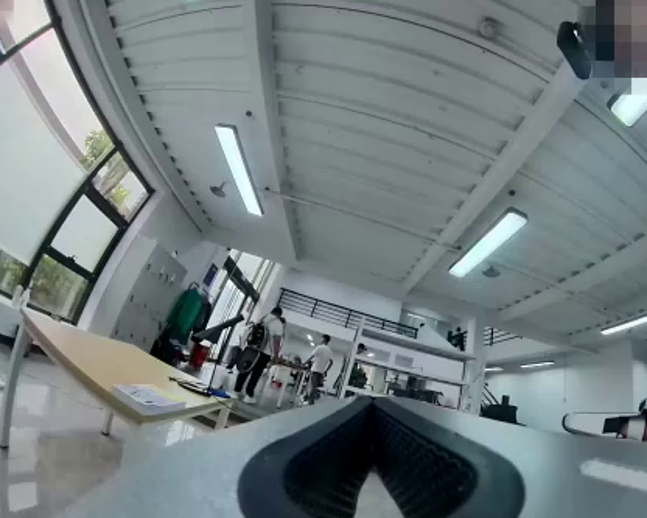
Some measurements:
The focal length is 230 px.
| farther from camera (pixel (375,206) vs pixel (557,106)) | Pixel (375,206) |
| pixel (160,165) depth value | 9.7 ft |
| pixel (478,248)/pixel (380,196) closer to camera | Pixel (478,248) |
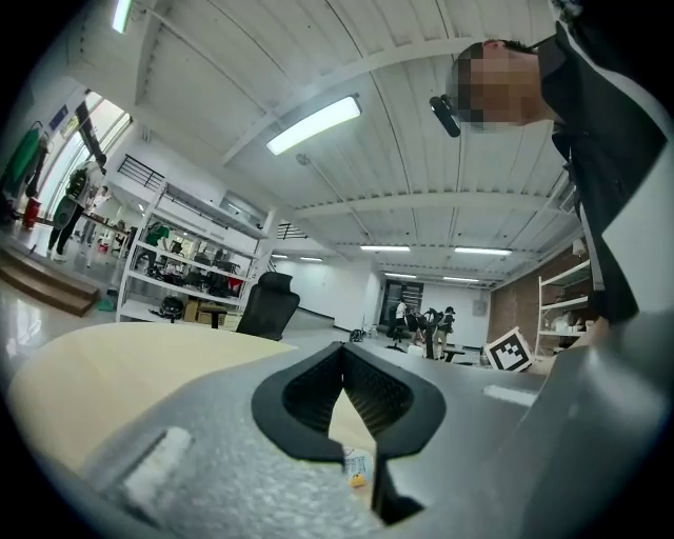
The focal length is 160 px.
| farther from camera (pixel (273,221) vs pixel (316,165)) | Pixel (273,221) |
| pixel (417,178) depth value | 6.5 ft |
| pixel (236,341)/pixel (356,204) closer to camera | Pixel (236,341) |
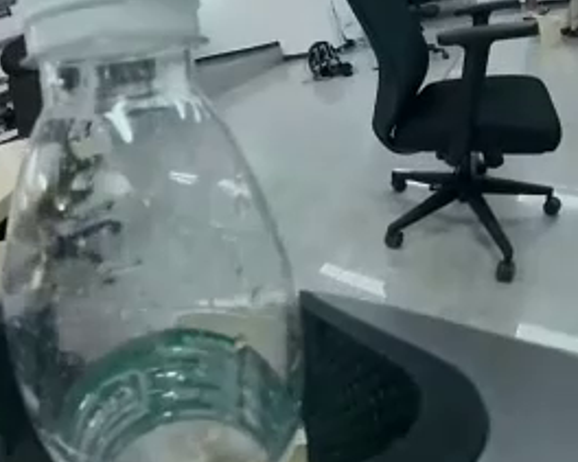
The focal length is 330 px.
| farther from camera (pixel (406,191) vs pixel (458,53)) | Pixel (458,53) |
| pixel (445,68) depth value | 9.4 ft |
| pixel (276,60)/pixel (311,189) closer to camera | Pixel (311,189) |
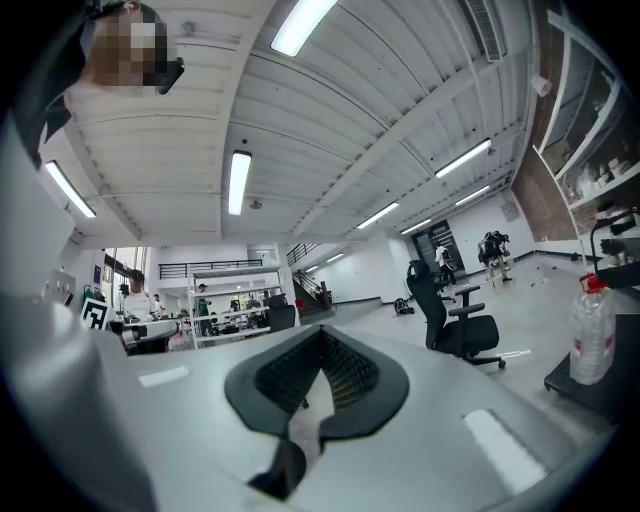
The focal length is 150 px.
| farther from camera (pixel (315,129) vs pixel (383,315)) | Pixel (383,315) |
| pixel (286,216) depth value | 11.2 ft |
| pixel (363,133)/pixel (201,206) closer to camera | Pixel (363,133) |
